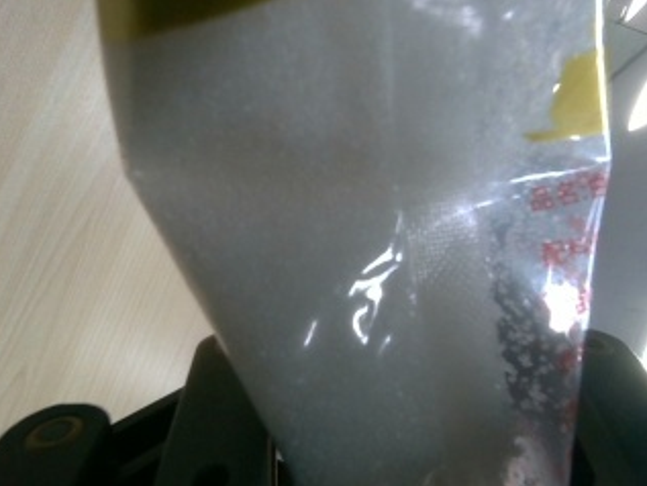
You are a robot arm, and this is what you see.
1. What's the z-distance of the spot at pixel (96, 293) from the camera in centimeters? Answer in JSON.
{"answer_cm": 30.7}
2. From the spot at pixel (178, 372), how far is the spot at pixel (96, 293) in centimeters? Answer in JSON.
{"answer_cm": 25.1}
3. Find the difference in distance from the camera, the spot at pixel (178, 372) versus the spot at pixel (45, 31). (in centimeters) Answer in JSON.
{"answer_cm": 33.7}
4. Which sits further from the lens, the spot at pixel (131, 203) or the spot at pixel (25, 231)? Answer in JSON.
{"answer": "spot at pixel (131, 203)"}
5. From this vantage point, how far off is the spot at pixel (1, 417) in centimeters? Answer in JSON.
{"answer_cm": 27.0}
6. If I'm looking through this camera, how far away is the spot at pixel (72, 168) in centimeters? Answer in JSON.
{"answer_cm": 23.8}
